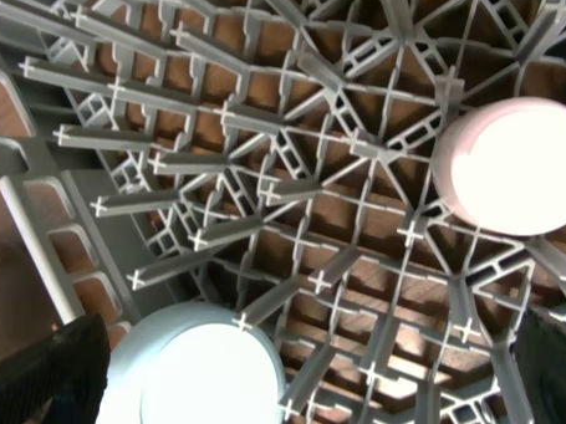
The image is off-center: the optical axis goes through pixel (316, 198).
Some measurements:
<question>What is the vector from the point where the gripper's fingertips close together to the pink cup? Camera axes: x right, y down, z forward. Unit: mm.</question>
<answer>(83, -51, 72)</answer>
